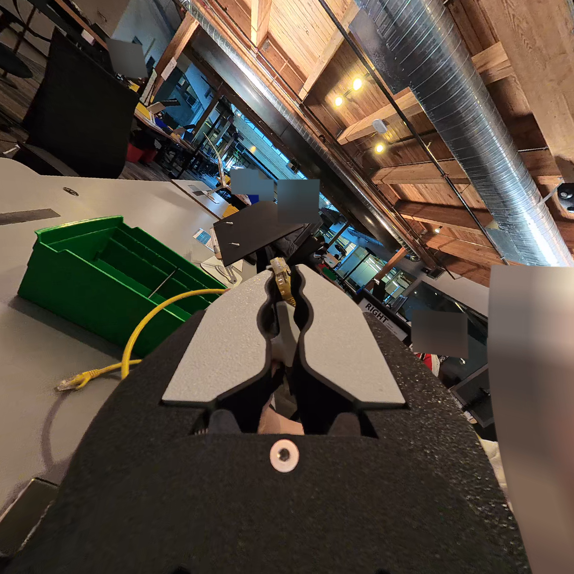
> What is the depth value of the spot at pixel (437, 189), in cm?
The z-distance from the camera to the spot at pixel (437, 189) is 472.4 cm.
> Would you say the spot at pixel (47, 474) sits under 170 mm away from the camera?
No
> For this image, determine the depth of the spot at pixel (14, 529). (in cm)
The spot at pixel (14, 529) sits 17.1 cm from the camera.
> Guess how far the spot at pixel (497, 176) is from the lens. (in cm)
The depth of the spot at pixel (497, 176) is 234.7 cm.
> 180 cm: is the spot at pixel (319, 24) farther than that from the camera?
Yes
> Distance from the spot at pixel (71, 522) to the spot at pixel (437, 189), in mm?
The distance from the spot at pixel (437, 189) to the spot at pixel (71, 522) is 5885 mm.
